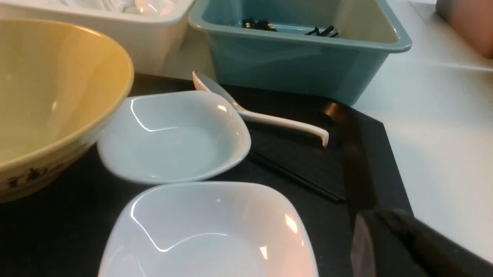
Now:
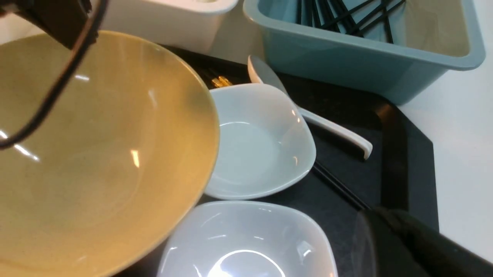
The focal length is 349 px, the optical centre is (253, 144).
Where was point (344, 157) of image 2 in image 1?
[302, 148]
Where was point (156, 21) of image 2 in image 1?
hidden
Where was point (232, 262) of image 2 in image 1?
[190, 247]
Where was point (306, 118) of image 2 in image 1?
[259, 117]
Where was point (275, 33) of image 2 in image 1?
[221, 38]
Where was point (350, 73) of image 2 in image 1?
[297, 76]
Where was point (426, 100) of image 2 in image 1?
[372, 102]
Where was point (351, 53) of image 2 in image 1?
[294, 51]
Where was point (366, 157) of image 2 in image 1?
[324, 143]
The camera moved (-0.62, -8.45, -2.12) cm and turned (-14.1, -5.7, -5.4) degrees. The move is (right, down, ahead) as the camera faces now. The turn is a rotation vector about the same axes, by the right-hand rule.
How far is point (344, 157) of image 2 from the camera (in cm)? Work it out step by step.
Same point in image 1: (302, 148)
Lens distortion: small
Without the rotation = (302, 148) rotated by (14.1, 5.7, 5.4) degrees = (344, 66)
Parallax in y = 66 - 157 = -91 px
Pixels from centre = 66 - 144 = -78 px
Depth = (focal length * move down - pixels from centre * move ahead) / parallax = (349 * (-8.45) - (-78) * (-2.12)) / (-91) = (-2949.05 - 165.36) / (-91) = -3114.41 / (-91) = 34.2 cm
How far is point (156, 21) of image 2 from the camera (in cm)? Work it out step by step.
Same point in image 1: hidden, so can't triangulate
Depth: about 37.4 cm
